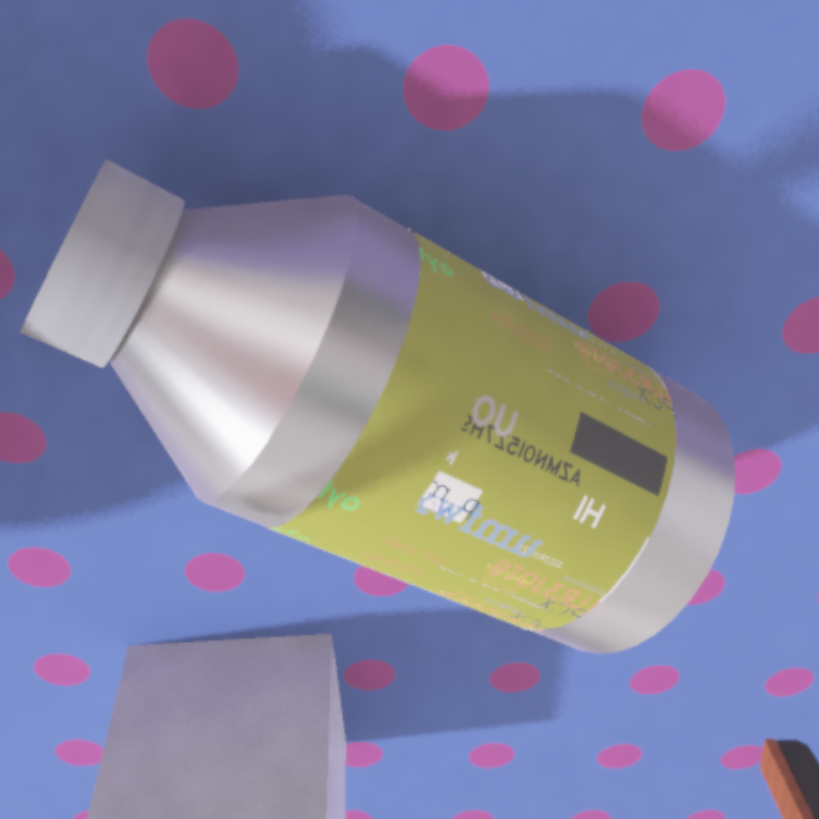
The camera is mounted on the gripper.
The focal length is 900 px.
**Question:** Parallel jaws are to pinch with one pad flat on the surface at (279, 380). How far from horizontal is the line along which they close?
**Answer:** 50°

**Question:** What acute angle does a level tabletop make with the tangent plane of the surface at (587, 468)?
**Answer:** 42°

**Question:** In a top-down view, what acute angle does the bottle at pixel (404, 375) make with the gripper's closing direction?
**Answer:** 34°

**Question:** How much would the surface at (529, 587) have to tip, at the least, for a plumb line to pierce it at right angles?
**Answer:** 7°

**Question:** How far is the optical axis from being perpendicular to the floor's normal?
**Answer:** 51°

